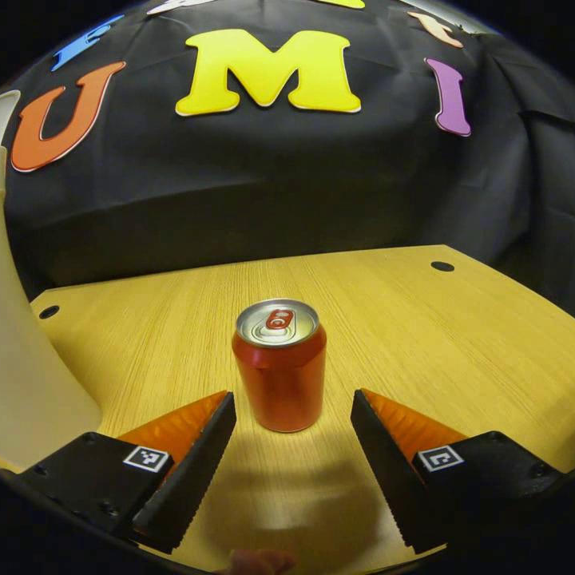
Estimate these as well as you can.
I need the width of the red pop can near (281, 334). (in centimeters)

5.6 cm

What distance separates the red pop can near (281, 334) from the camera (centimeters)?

15.2 cm

